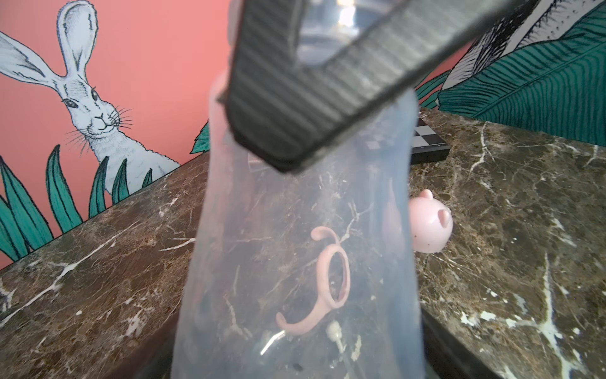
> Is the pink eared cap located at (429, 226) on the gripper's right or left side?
Confirmed: right.
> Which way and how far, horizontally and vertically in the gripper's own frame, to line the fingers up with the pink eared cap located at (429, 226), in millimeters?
The gripper should go 167 mm to the right and 78 mm down.
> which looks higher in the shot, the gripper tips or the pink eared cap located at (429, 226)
In the shot, the pink eared cap located at (429, 226) appears higher than the gripper tips.
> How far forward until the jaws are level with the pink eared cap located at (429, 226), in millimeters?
Approx. 154 mm.
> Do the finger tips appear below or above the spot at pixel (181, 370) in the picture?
The finger tips appear above the spot at pixel (181, 370) in the picture.
